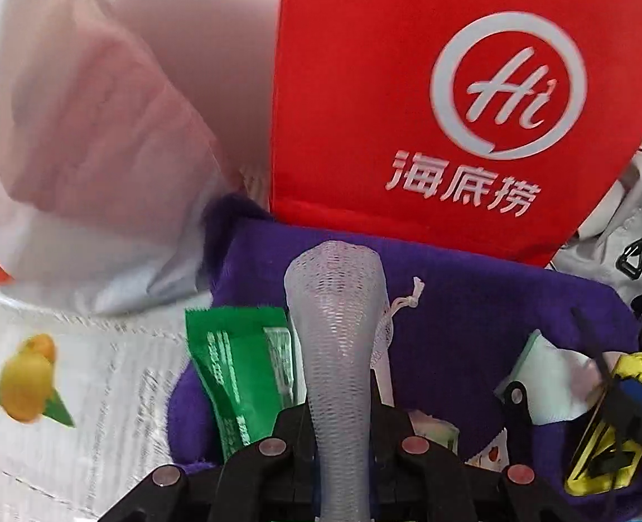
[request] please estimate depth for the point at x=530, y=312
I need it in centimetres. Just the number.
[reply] 23.1
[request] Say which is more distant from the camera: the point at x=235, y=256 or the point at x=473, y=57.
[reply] point at x=235, y=256
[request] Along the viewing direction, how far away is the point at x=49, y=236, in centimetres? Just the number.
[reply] 10.7
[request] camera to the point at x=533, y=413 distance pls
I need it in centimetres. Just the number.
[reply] 18.1
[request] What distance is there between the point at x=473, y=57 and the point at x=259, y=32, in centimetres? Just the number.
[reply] 16.0
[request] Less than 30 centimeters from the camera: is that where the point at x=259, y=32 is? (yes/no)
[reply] Yes.
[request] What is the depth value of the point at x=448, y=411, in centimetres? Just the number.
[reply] 18.6
